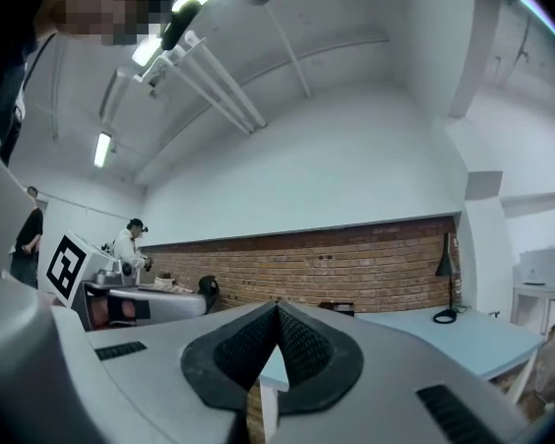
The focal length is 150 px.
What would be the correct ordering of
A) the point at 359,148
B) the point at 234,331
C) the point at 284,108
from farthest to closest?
the point at 284,108
the point at 359,148
the point at 234,331

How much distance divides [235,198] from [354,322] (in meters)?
1.600

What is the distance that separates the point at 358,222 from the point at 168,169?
3664mm

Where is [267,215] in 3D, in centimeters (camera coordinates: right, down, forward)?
(-9.3, -6.3, 132.5)

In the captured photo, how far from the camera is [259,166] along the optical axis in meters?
1.510

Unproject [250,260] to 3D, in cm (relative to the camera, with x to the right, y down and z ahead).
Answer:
(-27.3, 38.6, 144.2)

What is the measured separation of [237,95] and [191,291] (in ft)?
8.009

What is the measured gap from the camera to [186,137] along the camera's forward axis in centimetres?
206.9

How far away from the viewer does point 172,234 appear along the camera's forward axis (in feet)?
6.678

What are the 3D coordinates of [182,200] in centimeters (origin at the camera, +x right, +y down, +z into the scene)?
(-150.2, -35.0, 210.0)

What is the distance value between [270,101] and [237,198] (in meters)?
1.375

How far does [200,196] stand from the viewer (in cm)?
187.6

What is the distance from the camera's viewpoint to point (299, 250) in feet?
4.087

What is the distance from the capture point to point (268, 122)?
1.647m

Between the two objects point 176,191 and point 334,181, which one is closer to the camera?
point 334,181

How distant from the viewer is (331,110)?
128.6cm

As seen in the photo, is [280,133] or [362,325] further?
[280,133]

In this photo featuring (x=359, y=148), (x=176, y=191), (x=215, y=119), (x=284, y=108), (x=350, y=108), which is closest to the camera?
(x=359, y=148)

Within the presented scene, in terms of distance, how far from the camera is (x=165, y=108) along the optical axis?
4.991ft

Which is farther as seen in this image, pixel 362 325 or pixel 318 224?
pixel 318 224

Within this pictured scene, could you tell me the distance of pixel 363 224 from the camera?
3.234 feet

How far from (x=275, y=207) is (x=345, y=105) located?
4.258ft

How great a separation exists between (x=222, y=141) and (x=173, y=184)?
52.39 inches
